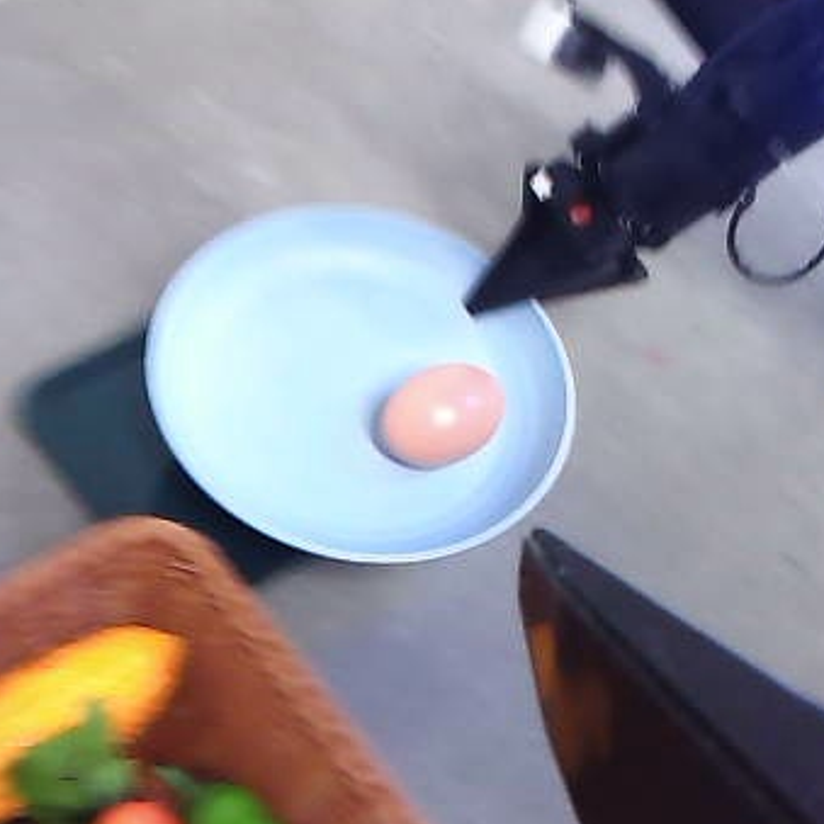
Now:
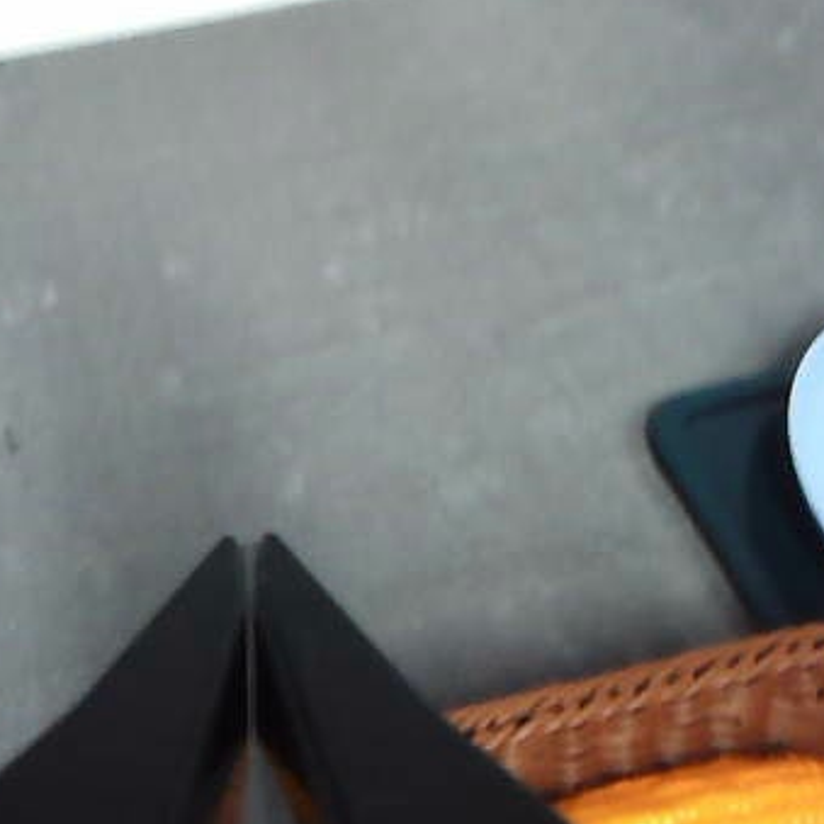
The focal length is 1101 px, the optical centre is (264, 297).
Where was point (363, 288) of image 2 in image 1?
out of view
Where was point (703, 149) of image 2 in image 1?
[59, 167]
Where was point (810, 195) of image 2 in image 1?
[146, 190]
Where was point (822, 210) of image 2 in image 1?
[155, 200]
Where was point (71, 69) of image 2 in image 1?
out of view
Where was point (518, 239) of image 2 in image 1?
out of view
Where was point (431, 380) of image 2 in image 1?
out of view
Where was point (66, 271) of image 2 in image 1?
out of view
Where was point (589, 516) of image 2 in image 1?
out of view
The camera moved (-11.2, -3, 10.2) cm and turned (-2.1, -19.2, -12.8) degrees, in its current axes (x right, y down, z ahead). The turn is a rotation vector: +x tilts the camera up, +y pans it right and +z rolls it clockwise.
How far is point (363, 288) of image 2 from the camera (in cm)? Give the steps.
Match in image 1: out of view, so can't triangulate
Estimated depth ≈ 56.4 cm
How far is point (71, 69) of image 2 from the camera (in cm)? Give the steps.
Match in image 1: out of view, so can't triangulate
Estimated depth ≈ 69.0 cm
